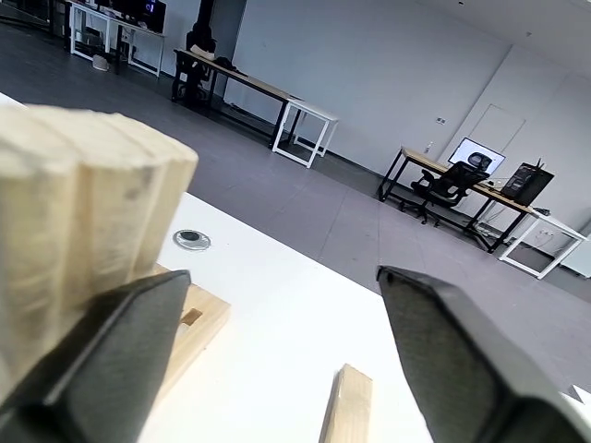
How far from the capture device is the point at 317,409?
26.1 cm

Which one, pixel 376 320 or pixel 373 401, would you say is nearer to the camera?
pixel 373 401

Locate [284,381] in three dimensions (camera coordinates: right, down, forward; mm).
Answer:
(-7, 134, 273)

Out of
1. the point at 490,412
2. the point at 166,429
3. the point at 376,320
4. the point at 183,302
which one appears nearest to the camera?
the point at 490,412

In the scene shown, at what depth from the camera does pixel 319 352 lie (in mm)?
315

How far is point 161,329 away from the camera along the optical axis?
0.07m

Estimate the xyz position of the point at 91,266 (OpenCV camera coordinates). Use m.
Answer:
(-0.046, 0.005, 0.065)

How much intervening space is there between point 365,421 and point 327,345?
84mm

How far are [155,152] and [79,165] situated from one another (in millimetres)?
18

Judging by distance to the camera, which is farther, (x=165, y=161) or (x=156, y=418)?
(x=156, y=418)

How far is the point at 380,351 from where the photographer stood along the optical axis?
347 mm

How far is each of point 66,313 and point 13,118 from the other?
4.6 centimetres

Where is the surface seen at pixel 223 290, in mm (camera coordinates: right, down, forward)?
(-84, 57, 342)

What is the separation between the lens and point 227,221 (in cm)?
46.2

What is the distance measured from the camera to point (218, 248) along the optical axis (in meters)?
0.40

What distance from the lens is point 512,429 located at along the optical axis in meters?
0.05

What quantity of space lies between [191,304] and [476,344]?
0.26 metres

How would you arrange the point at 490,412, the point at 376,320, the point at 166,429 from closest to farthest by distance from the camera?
1. the point at 490,412
2. the point at 166,429
3. the point at 376,320

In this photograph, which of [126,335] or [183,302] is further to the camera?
[183,302]

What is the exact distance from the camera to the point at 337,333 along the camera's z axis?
0.35m

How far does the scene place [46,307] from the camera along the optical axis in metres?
0.06

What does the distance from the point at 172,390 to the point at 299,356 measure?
12.8cm

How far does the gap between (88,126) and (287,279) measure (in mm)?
343
